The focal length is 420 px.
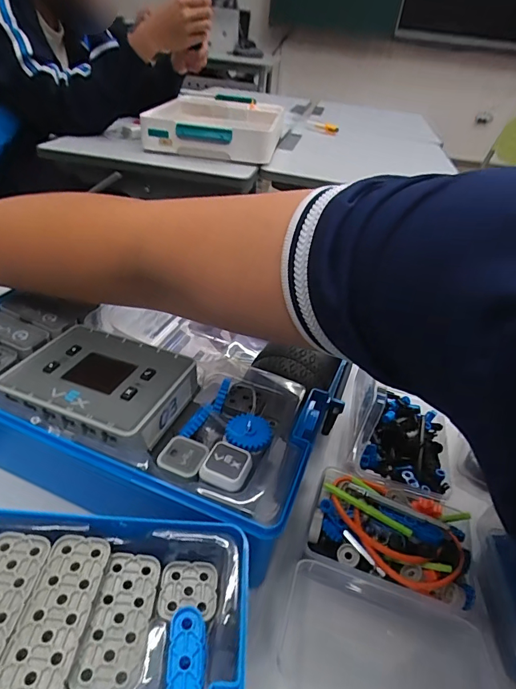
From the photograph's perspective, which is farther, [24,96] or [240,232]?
[24,96]

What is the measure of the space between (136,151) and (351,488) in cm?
91.6

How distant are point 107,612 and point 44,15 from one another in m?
1.315

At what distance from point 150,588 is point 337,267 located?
6.34 inches

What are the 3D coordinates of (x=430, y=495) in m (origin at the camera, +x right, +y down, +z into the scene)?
(0.113, 0.098, 0.274)

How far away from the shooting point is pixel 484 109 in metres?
2.054

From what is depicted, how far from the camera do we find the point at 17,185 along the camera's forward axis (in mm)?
1113

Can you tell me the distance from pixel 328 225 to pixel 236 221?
2.43 inches

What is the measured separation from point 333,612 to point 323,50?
287.2cm

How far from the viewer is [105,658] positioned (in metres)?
0.161

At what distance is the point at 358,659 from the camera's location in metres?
0.219

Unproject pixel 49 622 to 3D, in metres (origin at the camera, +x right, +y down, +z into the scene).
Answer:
(-0.080, 0.107, 0.162)

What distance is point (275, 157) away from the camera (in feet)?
3.660

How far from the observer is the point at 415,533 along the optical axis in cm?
24.2

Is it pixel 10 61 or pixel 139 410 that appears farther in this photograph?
pixel 10 61

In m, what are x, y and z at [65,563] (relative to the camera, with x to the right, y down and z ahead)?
(-0.082, 0.093, 0.179)

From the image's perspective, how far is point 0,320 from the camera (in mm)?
296

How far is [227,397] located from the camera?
26.5 centimetres

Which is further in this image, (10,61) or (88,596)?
(10,61)

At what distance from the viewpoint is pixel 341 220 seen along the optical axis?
0.616ft

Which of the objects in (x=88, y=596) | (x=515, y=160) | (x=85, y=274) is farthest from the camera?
(x=515, y=160)

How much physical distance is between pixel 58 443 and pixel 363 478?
0.188 metres

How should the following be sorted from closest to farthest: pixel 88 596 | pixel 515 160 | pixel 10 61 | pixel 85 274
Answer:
1. pixel 88 596
2. pixel 85 274
3. pixel 10 61
4. pixel 515 160
